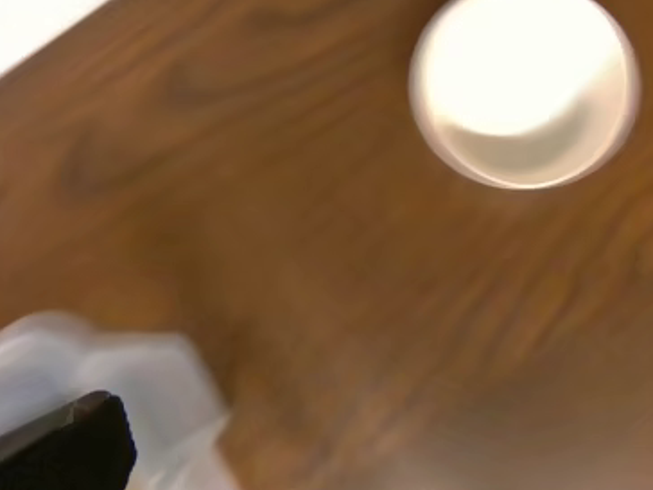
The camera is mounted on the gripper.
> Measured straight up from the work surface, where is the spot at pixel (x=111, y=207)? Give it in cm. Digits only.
0.0
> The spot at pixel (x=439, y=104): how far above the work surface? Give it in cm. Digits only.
2.1
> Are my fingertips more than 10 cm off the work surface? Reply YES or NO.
YES.
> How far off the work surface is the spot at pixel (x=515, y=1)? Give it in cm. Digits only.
3.6
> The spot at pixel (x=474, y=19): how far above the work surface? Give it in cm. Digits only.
3.1
